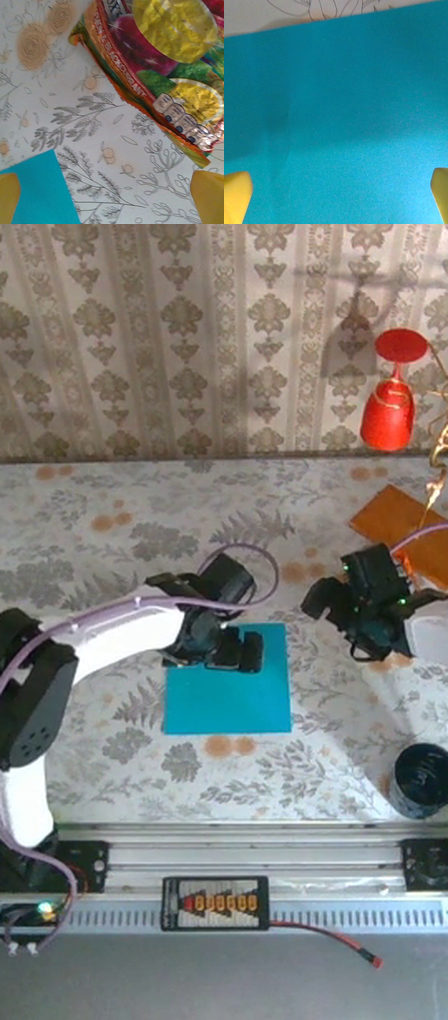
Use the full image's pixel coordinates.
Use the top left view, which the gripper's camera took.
I want to know how far the shiny red-and-yellow snack packet at (171, 65) is from the camera.

About 0.098 m

How much is the distance from the point at (43, 179) to the shiny red-and-yellow snack packet at (171, 65)?

About 0.163 m

Depth to the point at (219, 208), please.

About 0.075 m

Checking: how far is the point at (22, 212) from the point at (219, 208)?

About 0.206 m

For the log: distance between the point at (108, 208) and the point at (150, 132)?

About 0.077 m

